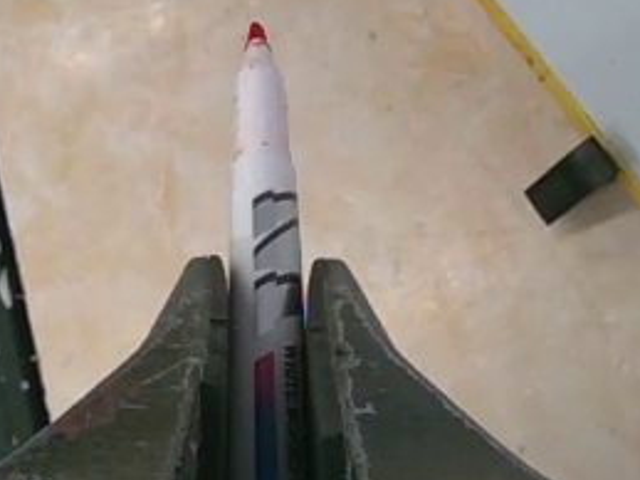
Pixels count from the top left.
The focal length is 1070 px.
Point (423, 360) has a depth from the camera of 0.351 m.
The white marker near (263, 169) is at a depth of 0.154 m.
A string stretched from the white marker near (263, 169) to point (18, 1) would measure 0.296 m.
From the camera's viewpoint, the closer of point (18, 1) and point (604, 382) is point (604, 382).
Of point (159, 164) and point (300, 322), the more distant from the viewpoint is point (159, 164).
